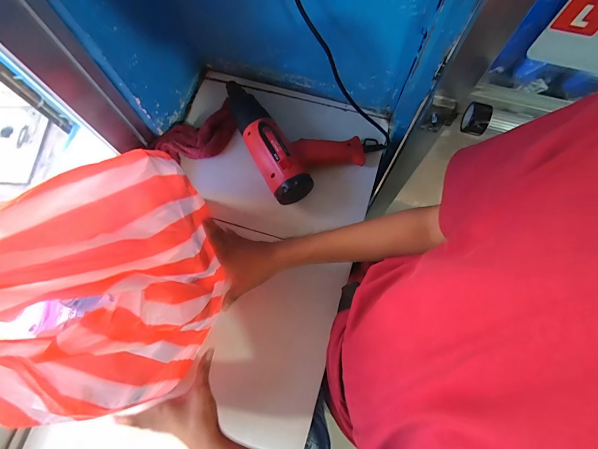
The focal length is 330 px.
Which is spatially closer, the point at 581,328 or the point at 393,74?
the point at 581,328

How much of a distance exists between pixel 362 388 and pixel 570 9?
0.456m

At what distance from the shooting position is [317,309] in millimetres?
550

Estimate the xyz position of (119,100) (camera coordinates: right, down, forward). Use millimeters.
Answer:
(-282, -194, 513)

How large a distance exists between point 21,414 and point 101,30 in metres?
0.450

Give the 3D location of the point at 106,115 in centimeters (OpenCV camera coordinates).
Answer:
(-29.0, -16.4, 49.2)

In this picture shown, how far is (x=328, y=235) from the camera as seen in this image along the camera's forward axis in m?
0.464

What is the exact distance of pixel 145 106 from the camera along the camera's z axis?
1.774 ft

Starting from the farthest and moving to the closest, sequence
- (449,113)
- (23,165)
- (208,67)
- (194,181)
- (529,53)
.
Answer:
(23,165)
(208,67)
(194,181)
(449,113)
(529,53)

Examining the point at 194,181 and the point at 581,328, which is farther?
the point at 194,181

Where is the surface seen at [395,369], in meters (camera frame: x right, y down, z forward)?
(0.091, 0.138, 0.309)

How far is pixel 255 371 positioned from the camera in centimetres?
52.3

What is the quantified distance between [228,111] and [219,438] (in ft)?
1.776

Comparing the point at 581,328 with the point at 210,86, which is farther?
the point at 210,86

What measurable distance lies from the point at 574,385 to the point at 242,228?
0.500 metres

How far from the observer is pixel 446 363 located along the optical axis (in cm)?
24.5

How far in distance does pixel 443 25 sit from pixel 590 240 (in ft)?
1.132

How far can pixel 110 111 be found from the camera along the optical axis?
1.628 ft

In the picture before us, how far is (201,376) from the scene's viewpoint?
0.471 meters

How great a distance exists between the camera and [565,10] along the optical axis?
1.122 ft

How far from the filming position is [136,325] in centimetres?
32.0

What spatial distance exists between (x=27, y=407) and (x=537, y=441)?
0.429 meters

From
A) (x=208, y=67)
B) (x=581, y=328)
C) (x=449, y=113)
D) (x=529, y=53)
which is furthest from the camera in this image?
(x=208, y=67)
